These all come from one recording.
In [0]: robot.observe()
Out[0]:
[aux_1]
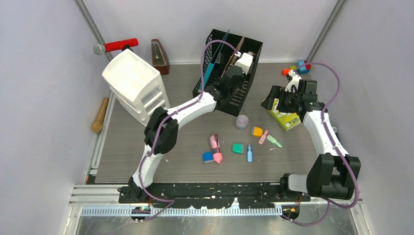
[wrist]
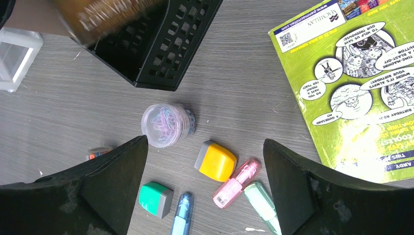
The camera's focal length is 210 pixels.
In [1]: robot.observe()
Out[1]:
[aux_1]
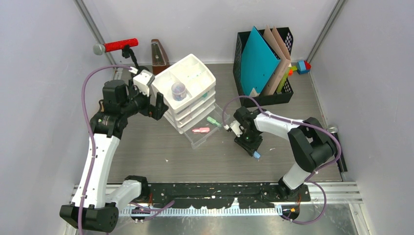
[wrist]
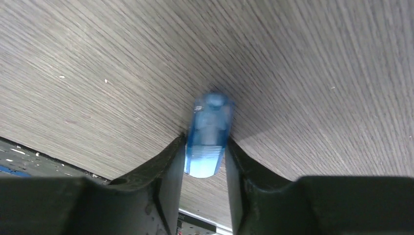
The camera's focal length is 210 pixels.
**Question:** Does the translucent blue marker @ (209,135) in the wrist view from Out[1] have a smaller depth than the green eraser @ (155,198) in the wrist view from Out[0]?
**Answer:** Yes.

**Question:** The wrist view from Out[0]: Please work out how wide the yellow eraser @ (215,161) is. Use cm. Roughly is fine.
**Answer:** 5 centimetres.

